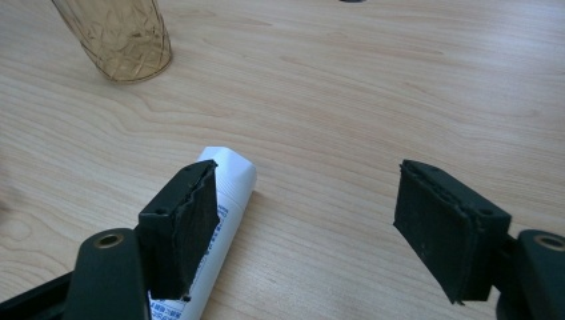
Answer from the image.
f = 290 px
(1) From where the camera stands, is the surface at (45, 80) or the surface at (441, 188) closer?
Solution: The surface at (441, 188).
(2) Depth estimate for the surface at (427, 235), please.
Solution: 0.084 meters.
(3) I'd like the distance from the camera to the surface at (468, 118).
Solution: 0.220 meters.
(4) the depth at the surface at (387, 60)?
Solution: 0.269 meters.
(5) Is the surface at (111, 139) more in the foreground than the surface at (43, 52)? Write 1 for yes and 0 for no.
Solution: 1
